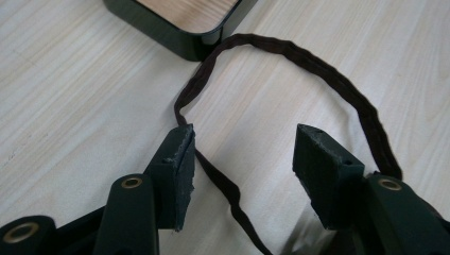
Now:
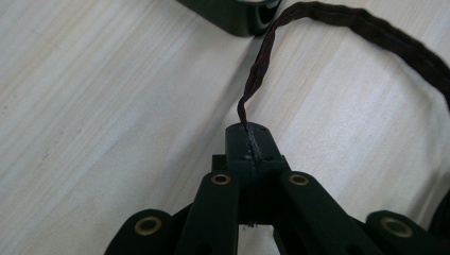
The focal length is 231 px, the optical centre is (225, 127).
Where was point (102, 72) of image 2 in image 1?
[72, 86]
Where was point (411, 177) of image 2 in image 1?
hidden
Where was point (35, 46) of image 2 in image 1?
[14, 63]
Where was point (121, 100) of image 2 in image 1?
[86, 109]
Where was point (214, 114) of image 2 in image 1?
[167, 122]
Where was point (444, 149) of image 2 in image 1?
[359, 154]
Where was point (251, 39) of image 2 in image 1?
[199, 63]
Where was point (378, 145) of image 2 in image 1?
hidden
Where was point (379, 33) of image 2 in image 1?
[304, 60]
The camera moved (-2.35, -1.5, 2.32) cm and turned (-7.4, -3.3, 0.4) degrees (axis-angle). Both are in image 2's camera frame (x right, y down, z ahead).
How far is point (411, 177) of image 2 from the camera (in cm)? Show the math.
Same point in image 1: hidden, so can't triangulate
Estimated depth ≈ 12.9 cm
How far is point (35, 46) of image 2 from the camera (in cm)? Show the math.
Same point in image 1: (14, 63)
Lens distortion: small
Without the rotation = (14, 63) rotated by (7.4, 3.3, -0.4) degrees = (28, 35)
Parallax in y = 35 - 46 = -11 px
Pixels from centre = 35 - 127 = -92 px
Depth = (focal length * move down - pixels from centre * move ahead) / parallax = (231 * (-1.5) - (-92) * 2.32) / (-11) = (-346.5 - (-213.44)) / (-11) = -133.06 / (-11) = 12.1 cm
